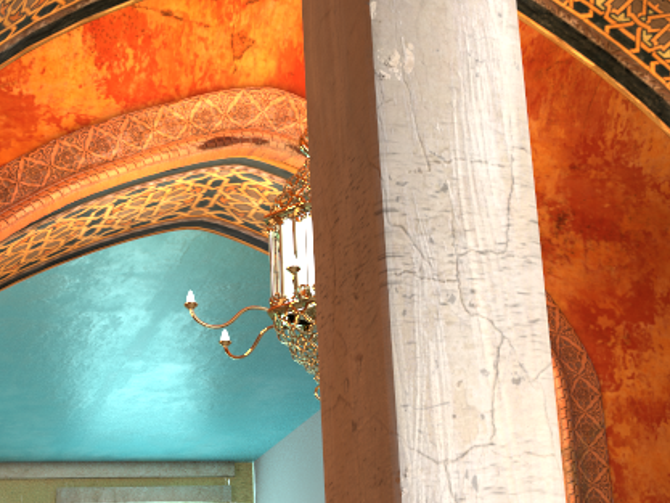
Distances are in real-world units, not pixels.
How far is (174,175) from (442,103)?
20.0 ft

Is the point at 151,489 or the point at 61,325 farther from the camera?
the point at 151,489

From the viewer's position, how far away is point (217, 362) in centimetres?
1168

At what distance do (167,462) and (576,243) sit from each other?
775 cm

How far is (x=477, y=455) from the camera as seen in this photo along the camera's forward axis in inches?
62.7

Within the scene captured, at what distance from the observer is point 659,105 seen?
6.05 meters

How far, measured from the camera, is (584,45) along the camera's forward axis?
6.03m

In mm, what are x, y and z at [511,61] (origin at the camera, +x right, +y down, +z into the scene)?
(230, -251, 1814)

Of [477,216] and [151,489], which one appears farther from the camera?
[151,489]

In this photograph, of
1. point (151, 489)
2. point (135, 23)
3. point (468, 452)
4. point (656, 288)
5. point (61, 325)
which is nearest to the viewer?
point (468, 452)

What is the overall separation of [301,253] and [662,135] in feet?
10.4

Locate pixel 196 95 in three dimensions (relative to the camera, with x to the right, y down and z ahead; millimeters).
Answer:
(-727, -827, 7624)

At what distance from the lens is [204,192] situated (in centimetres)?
819

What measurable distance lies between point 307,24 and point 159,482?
1334 cm

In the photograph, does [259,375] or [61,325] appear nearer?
[61,325]

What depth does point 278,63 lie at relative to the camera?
7720 millimetres

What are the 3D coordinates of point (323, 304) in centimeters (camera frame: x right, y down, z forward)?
(-1, 7, 184)

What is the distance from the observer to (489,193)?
5.67 feet

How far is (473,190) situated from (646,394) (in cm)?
664

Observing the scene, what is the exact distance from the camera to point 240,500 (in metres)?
15.1

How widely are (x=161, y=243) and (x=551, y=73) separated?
2738 millimetres

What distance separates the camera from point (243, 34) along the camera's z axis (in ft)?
25.0

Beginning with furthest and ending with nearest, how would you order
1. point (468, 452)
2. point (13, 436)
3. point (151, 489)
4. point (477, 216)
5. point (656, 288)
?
point (151, 489) > point (13, 436) > point (656, 288) > point (477, 216) > point (468, 452)
